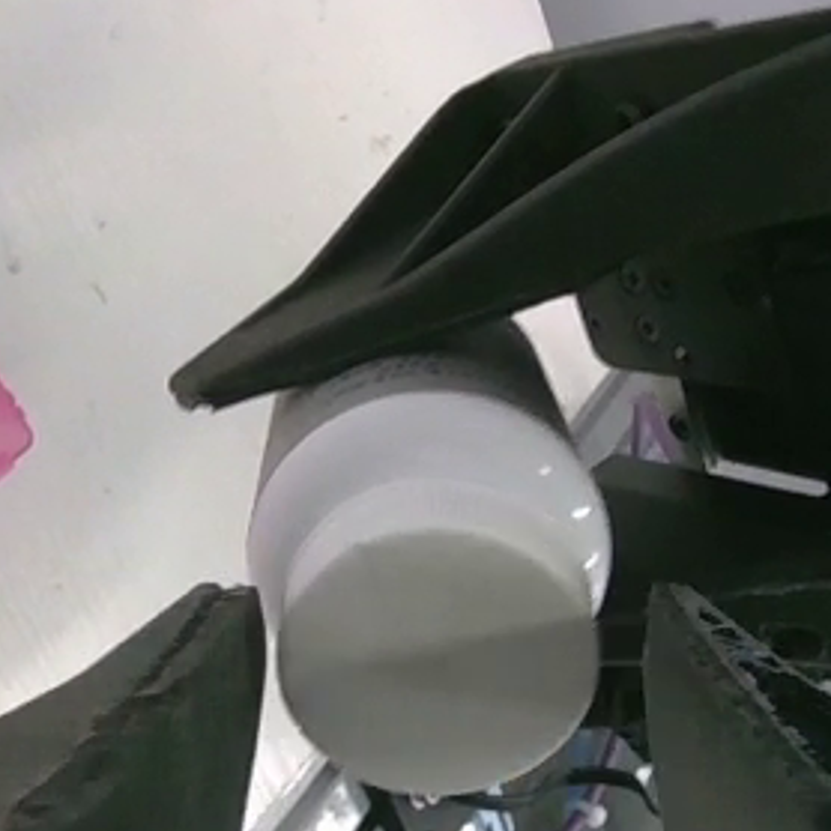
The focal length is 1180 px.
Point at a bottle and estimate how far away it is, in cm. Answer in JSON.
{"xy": [431, 554], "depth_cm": 13.5}
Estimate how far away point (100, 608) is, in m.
0.32
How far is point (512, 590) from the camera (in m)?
0.14
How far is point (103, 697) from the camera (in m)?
0.10
